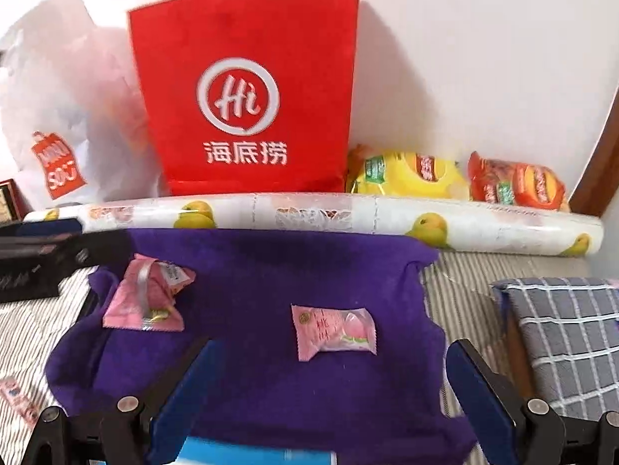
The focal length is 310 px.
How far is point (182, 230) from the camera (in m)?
0.30
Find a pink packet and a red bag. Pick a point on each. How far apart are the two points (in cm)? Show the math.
Pink packet: pixel (322, 330), depth ≈ 25.1 cm
Red bag: pixel (245, 71), depth ≈ 24.2 cm
Difference in the image plane ≈ 24.6 cm
Depth difference = 25.1 - 24.2 = 0.9 cm
Straight-line distance = √(difference in the image plane² + depth difference²) = √(24.6² + 0.9²) = 24.6 cm
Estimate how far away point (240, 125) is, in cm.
28.6
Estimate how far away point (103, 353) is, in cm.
22.7
